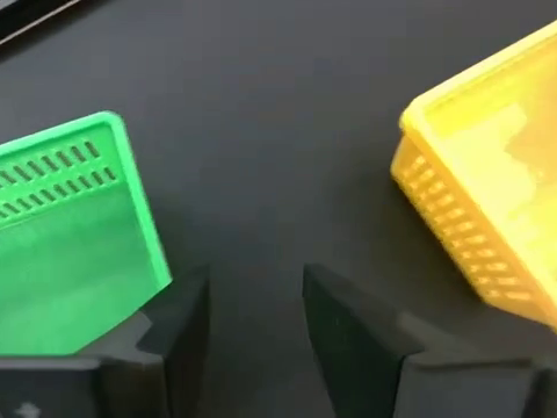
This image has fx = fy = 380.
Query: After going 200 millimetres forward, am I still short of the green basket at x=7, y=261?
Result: nope
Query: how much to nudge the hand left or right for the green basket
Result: left by 143 millimetres
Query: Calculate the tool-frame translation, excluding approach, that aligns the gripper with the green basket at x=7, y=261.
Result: left by 143 millimetres; down by 51 millimetres
